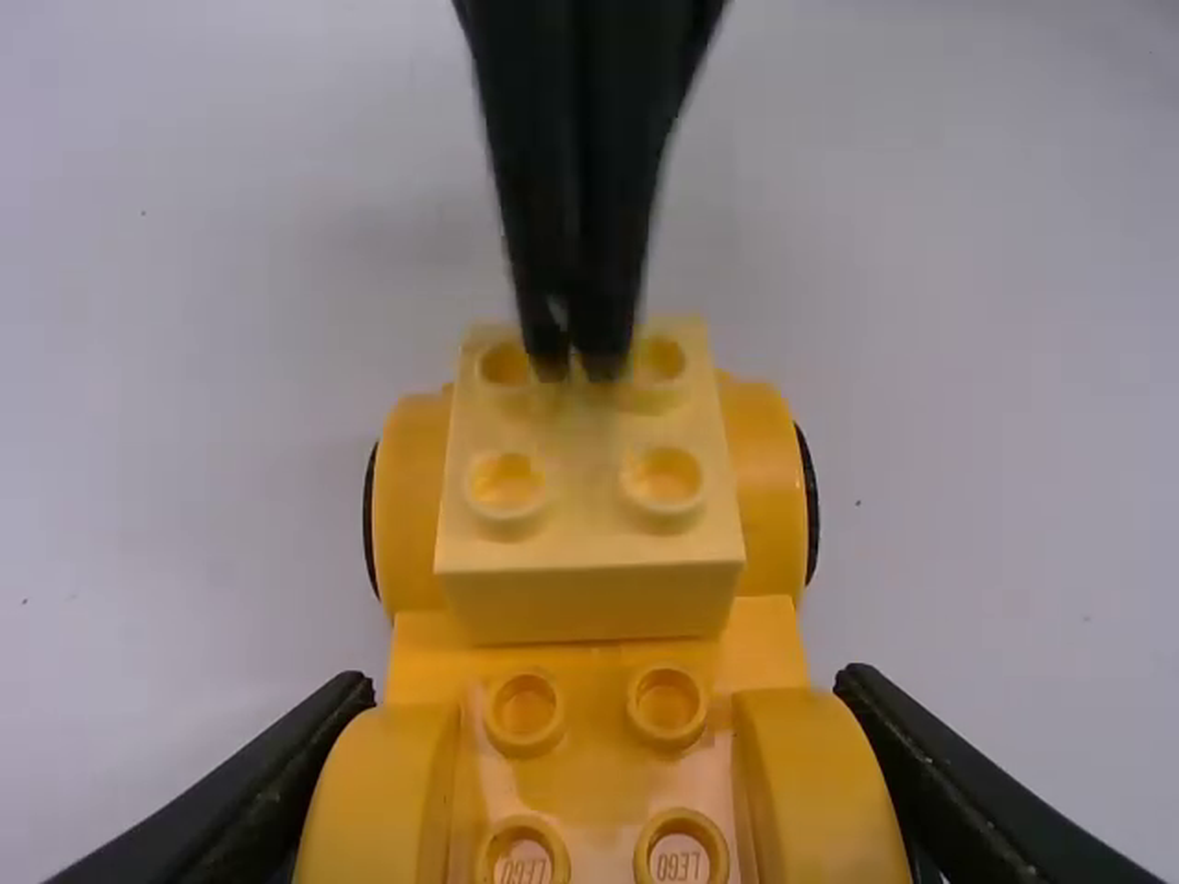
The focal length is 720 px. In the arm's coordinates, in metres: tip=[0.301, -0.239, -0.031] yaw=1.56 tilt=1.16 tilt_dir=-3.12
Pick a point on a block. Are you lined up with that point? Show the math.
Block: at (592, 520)
Going straight down, the gripper lands at: (608, 709)
Offset right in the image ~ 0.000 m
Offset up in the image ~ 0.008 m
Image right, in the arm's axes = (cos(yaw), sin(yaw)) = (cos(1.56), sin(1.56)) = (0.011, 1.000)
Image up, in the arm's axes = (-sin(yaw), cos(yaw)) = (-1.000, 0.011)
Move = offset right * image right + offset up * image up = 0.000 * (0.011, 1.000) + 0.008 * (-1.000, 0.011) = (-0.008, 0.000) m
Goal = tip + move = (0.301, -0.239) + (-0.008, 0.000) = (0.293, -0.239) m
Length of the move = sqrt((-0.008)**2 + 0.000**2) = 0.008 m
Lined up (within 0.02 m)? 0.008 < 0.02, so yes
